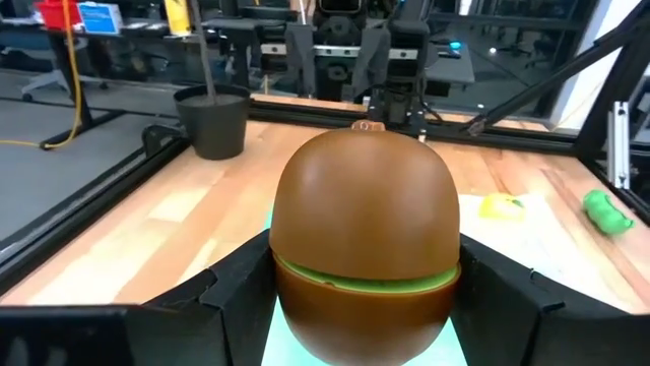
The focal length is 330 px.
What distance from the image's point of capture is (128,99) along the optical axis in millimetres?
3024

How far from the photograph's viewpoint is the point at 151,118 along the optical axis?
2.689m

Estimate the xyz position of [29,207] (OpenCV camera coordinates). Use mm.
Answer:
(-1480, 106, 1615)

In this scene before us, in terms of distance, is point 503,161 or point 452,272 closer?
point 452,272

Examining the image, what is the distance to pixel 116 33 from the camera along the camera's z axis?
5.767 ft

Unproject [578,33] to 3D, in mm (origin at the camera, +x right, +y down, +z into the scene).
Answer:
(2297, -1407, 2982)

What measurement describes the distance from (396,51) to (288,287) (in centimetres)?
33.9

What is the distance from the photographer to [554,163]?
604 mm

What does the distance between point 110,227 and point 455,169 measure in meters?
0.516

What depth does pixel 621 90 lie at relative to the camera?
55.6 centimetres

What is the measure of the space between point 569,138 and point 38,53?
4095mm

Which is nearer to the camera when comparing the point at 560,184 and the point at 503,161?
the point at 560,184

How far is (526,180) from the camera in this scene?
54.6cm

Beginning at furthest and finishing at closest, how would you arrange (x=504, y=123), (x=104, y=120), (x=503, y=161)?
1. (x=104, y=120)
2. (x=504, y=123)
3. (x=503, y=161)

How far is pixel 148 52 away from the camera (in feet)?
10.785

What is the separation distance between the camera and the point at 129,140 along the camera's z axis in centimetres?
231.2

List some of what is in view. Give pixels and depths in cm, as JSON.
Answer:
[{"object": "brown kiwi", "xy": [368, 239], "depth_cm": 6.9}]

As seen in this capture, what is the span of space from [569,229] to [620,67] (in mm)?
320
